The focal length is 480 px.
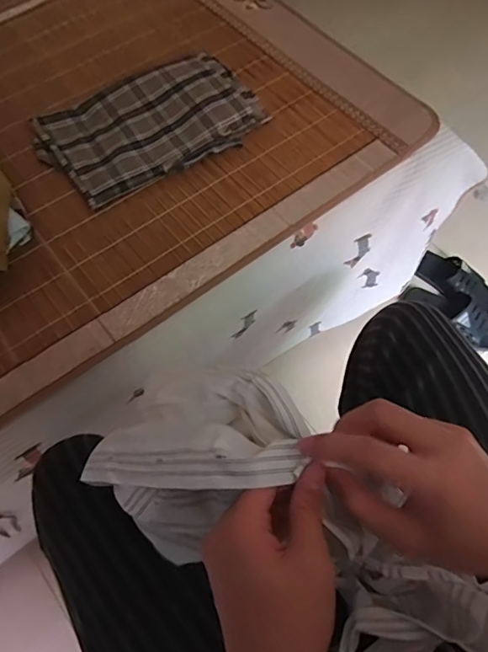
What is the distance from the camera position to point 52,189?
0.749 metres

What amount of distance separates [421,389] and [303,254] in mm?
303

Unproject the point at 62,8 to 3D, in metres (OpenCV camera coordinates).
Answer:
(-0.348, -0.610, 0.920)

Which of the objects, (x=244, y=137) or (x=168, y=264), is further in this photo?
(x=244, y=137)

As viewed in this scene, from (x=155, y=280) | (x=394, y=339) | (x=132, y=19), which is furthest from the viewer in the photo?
(x=132, y=19)

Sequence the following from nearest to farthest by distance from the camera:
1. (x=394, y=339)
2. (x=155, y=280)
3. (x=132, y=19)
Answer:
(x=394, y=339) < (x=155, y=280) < (x=132, y=19)

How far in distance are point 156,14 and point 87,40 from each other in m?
0.145

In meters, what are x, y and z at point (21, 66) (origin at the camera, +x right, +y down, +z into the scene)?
(-0.400, -0.465, 0.862)

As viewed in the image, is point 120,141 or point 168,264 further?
point 120,141

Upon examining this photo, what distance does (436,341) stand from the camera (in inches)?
23.17

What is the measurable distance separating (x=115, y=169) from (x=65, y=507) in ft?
1.623

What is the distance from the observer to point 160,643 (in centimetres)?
39.7

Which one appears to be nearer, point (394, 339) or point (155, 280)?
point (394, 339)

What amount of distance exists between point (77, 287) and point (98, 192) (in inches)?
6.32

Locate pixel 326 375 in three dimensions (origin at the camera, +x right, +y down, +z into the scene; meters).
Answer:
(0.187, 0.111, 1.080)

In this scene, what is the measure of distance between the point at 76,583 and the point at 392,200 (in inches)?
28.02

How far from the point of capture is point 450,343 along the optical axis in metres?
0.588

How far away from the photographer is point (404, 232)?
93.2 centimetres

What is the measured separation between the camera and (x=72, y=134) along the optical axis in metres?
0.783

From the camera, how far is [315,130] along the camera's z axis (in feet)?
2.662

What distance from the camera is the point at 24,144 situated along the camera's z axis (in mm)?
786

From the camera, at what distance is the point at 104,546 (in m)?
0.451

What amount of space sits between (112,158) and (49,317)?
277 millimetres
